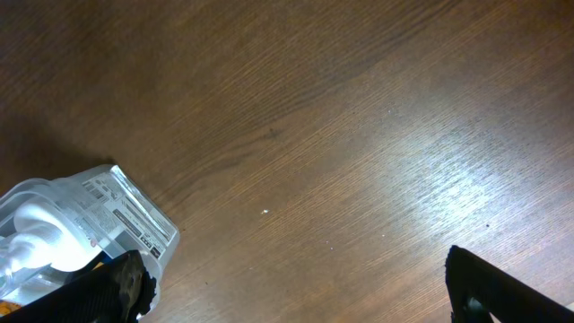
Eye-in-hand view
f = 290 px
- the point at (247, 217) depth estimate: 12 in
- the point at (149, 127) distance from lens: 11 in
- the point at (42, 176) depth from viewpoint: 12 in
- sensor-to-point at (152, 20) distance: 10 in
